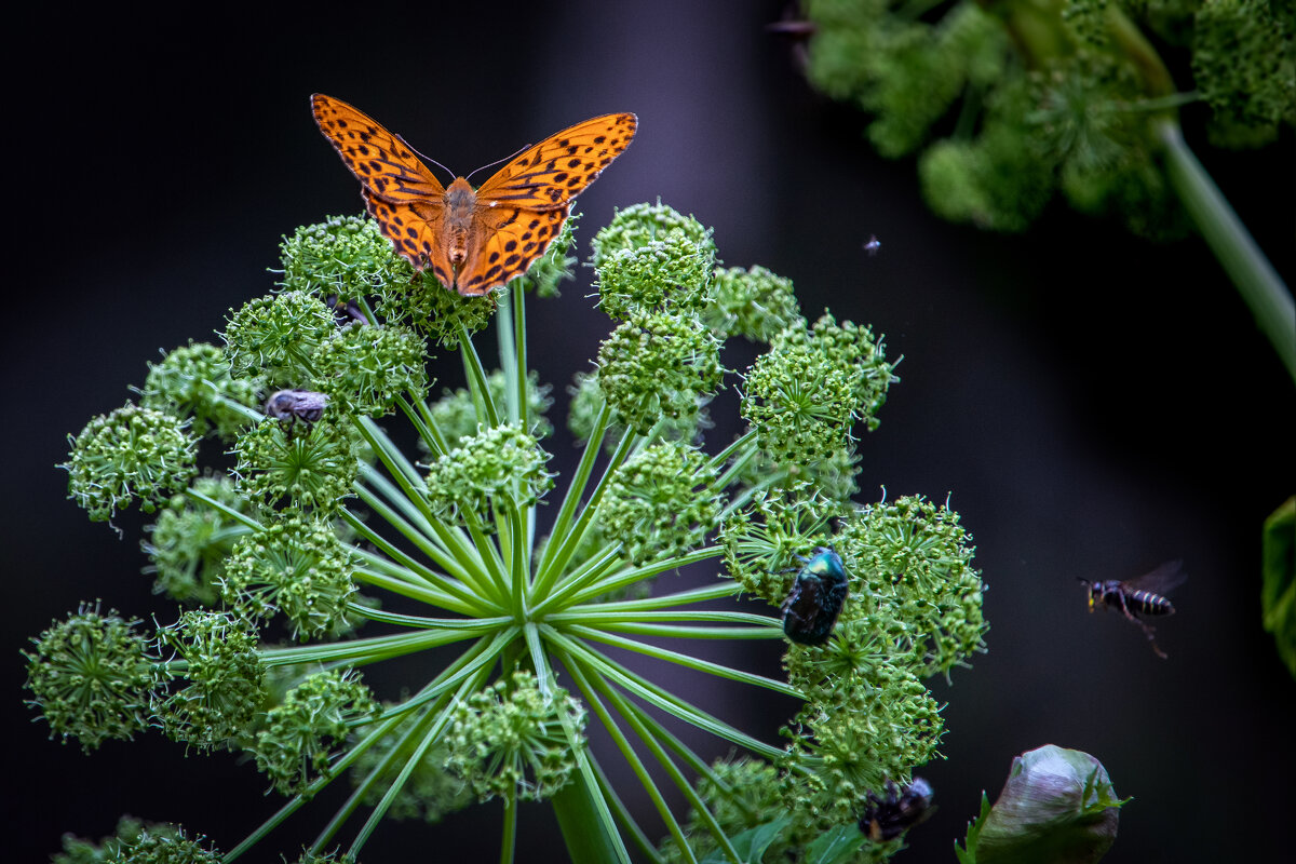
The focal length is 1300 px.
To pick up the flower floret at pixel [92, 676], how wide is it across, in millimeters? approximately 24 mm
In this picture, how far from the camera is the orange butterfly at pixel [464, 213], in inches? approximately 9.8 in
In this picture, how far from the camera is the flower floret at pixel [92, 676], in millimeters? approximately 236 mm
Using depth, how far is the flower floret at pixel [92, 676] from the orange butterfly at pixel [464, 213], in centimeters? approximately 11.0 cm
